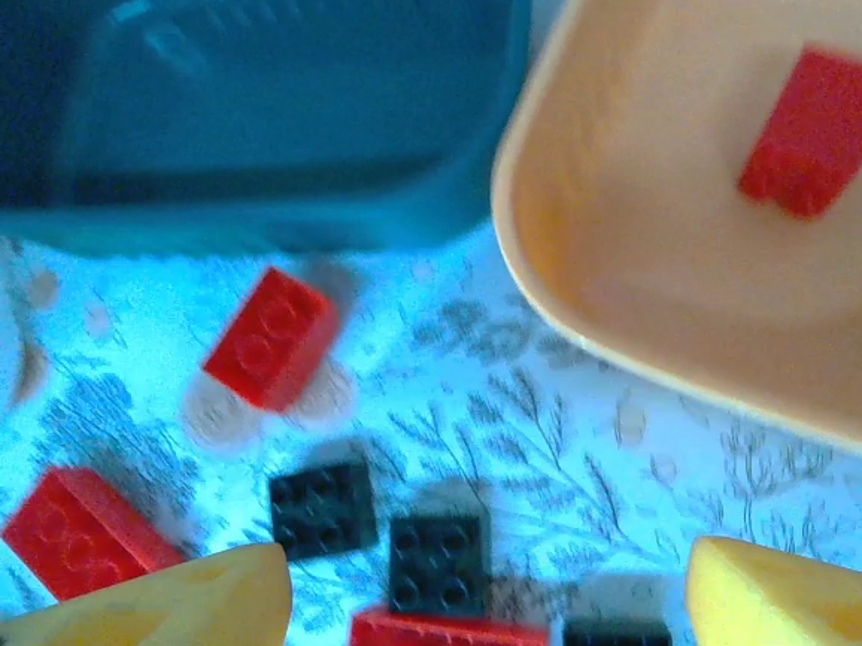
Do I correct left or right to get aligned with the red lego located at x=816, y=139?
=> Going by the photo, right.
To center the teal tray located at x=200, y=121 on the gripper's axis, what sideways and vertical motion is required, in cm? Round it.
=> You'd move 13cm left and 5cm up.
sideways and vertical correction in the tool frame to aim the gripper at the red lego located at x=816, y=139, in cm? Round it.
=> It's 11cm right and 5cm up in the gripper's frame.
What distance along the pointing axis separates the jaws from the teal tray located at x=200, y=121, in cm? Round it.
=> Roughly 22cm.
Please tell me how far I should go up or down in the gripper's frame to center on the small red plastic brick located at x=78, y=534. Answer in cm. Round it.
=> Go 8cm down.
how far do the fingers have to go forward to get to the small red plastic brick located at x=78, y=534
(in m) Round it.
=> About 0.09m.
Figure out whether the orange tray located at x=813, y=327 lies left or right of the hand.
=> Going by the photo, right.
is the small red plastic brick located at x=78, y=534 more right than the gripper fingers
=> no
